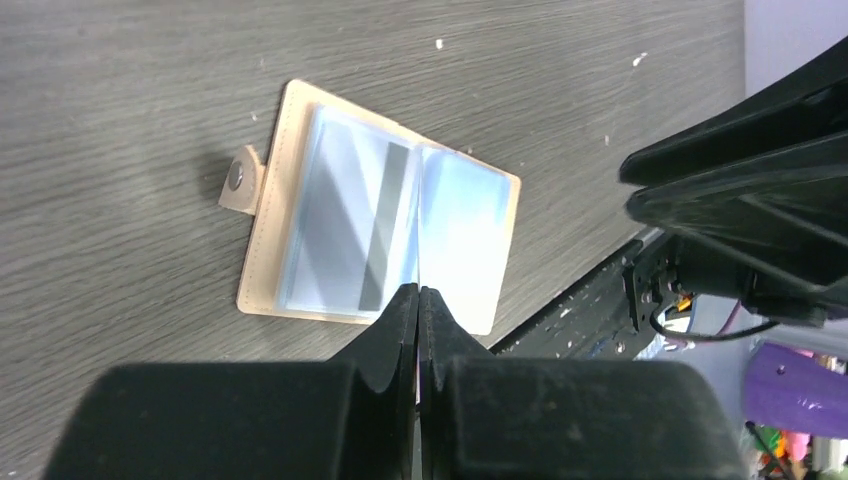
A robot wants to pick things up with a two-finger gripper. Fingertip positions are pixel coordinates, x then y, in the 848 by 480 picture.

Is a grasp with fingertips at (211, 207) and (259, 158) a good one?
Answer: Yes

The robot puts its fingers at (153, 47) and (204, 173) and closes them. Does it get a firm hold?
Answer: No

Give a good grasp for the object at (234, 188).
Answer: [[198, 200], [268, 171]]

